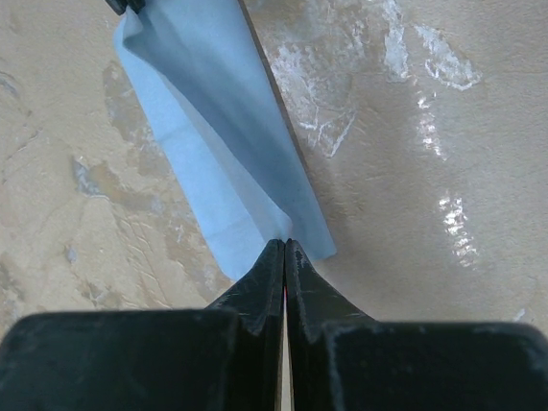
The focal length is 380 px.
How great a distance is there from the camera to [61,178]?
0.21 m

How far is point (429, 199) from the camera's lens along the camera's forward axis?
0.16 metres

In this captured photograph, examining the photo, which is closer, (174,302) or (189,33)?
(189,33)

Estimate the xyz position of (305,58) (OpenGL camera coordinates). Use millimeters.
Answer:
(14, 64, -163)

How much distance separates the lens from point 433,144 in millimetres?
158

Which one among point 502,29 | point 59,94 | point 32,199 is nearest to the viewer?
point 502,29

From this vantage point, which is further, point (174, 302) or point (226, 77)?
point (174, 302)

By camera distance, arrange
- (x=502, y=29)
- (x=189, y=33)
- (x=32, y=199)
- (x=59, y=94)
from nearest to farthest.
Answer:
(x=502, y=29) < (x=189, y=33) < (x=59, y=94) < (x=32, y=199)

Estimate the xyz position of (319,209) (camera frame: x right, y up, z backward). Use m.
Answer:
(0.021, -0.002, -0.176)

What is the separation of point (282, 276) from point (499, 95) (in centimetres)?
11.7

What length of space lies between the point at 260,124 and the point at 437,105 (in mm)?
76

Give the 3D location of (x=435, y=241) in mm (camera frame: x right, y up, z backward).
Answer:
(73, -16, -168)

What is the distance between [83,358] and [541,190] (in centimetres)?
17.6

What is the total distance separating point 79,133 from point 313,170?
126mm

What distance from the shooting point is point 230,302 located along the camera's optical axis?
0.09 m

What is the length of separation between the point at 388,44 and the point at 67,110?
0.16 m

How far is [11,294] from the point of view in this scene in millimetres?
243

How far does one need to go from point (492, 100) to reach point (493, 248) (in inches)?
2.50

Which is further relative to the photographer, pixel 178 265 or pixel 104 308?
pixel 104 308

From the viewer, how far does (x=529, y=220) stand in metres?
0.15

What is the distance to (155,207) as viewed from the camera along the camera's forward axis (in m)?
0.20

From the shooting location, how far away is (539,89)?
0.14 meters

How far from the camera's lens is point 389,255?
0.573 ft
